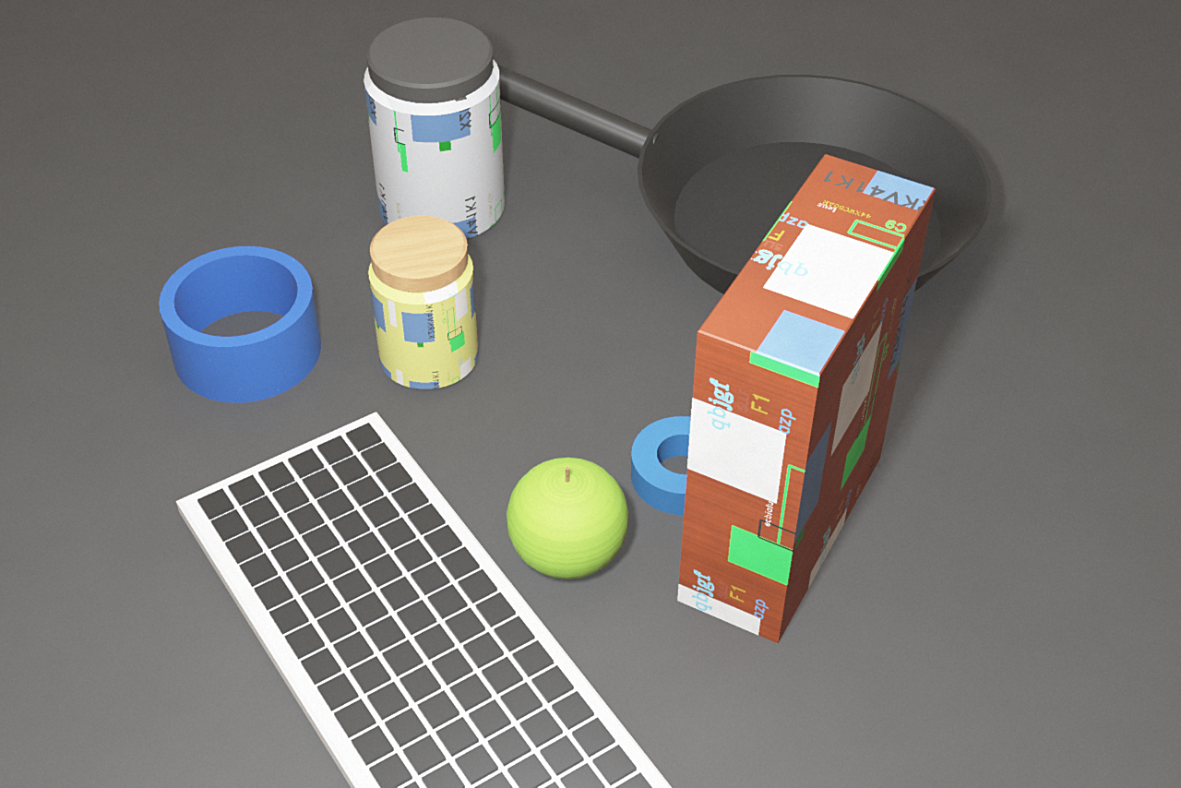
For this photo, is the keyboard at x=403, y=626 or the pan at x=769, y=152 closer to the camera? keyboard
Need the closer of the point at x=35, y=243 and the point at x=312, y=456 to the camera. point at x=312, y=456
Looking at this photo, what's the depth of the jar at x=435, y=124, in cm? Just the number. 99.7
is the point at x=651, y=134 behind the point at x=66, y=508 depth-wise Yes
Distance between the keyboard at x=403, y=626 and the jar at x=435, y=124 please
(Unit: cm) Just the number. 34.0
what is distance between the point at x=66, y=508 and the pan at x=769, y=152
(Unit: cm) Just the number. 55.5
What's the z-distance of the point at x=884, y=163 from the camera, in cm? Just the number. 113.6
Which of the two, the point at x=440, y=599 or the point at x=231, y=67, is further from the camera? point at x=231, y=67
